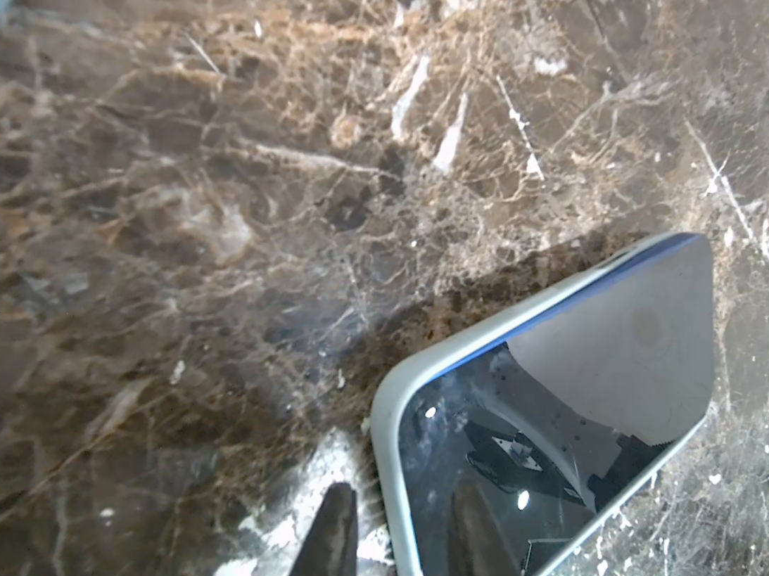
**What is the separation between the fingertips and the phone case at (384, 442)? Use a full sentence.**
The phone case at (384, 442) is located 20 millimetres from the end effector's fingertips.

